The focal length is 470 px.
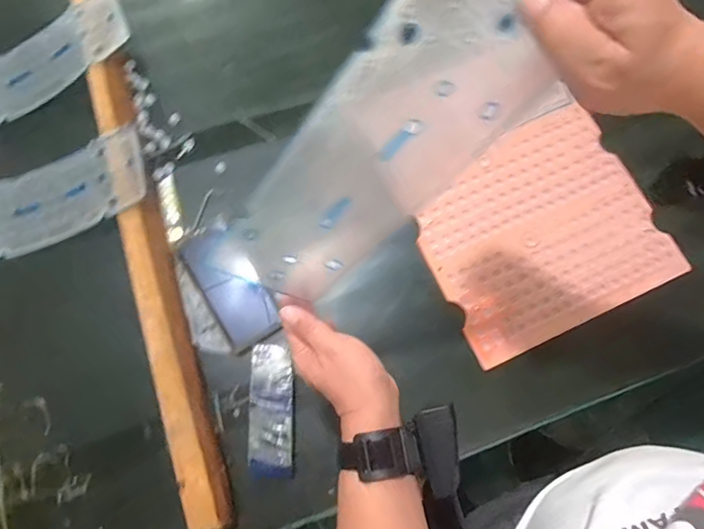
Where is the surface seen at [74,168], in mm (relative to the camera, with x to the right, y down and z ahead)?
(-352, -122, 597)

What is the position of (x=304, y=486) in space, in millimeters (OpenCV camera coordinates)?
(-52, 247, 523)

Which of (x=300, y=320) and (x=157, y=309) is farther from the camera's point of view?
(x=157, y=309)

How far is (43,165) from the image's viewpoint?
608 millimetres

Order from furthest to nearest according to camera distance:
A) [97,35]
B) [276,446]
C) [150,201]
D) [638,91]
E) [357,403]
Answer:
[97,35]
[150,201]
[276,446]
[357,403]
[638,91]

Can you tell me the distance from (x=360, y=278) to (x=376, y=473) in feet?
0.905

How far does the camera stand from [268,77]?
2.191 ft

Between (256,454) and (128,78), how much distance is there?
0.523 m

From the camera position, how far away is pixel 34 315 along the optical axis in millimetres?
564

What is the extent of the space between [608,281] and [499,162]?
201 mm

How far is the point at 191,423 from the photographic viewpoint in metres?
0.507

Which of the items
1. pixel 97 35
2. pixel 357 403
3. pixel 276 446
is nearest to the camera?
pixel 357 403

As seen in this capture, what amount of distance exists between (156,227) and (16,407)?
0.254 meters

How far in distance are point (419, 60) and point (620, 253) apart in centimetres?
45.3

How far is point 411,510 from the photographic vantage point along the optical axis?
35.7 cm

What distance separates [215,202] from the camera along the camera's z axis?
1.962 ft

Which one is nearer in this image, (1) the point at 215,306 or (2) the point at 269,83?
(1) the point at 215,306

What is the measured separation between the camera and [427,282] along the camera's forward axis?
0.596 m

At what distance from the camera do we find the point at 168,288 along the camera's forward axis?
21.89 inches

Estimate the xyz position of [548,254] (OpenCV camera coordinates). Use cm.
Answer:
(24.5, -1.2, 58.7)

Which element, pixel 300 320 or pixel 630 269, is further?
pixel 630 269

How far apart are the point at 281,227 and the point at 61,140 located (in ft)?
1.449

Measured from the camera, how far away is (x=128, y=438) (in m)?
0.573
